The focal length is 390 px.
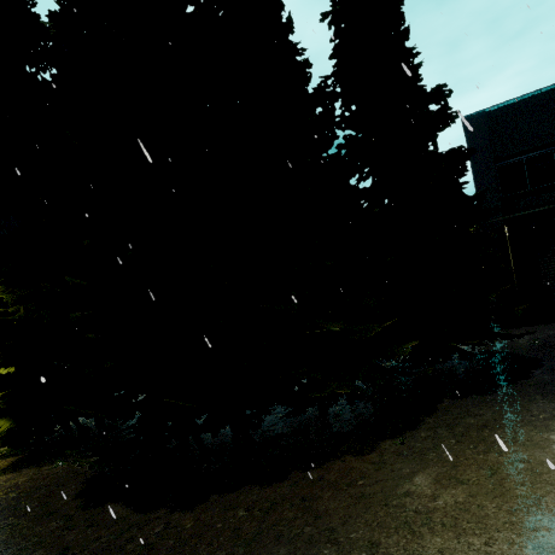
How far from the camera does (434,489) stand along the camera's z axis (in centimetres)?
536

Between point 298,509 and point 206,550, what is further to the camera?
point 298,509

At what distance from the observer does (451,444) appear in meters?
6.68

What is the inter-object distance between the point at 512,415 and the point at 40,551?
8922mm

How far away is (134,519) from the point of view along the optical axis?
264 inches

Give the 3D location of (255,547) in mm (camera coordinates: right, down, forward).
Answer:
(-286, 3720, 5033)

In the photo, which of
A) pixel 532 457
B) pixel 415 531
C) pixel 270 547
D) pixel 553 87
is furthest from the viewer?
pixel 553 87

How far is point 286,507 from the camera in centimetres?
587

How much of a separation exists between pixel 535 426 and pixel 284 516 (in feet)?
16.2

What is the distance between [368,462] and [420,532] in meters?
2.28

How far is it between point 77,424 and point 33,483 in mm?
3143

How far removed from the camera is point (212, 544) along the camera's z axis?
5336mm

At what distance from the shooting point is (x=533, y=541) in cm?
385

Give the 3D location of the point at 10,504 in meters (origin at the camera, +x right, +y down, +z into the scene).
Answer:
(-5.87, 5.12, 8.80)

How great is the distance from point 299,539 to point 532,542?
9.38ft

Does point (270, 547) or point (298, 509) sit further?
point (298, 509)

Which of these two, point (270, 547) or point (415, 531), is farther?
point (270, 547)

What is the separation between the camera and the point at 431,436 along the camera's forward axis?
7.26 m

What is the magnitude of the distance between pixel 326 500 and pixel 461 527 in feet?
6.98

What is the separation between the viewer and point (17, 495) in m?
9.33

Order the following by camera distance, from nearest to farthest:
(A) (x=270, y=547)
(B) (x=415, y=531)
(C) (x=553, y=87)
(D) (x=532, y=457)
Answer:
(B) (x=415, y=531) → (A) (x=270, y=547) → (D) (x=532, y=457) → (C) (x=553, y=87)

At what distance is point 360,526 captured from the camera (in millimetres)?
4903

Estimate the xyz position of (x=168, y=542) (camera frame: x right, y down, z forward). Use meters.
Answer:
(-1.62, 4.03, 5.69)
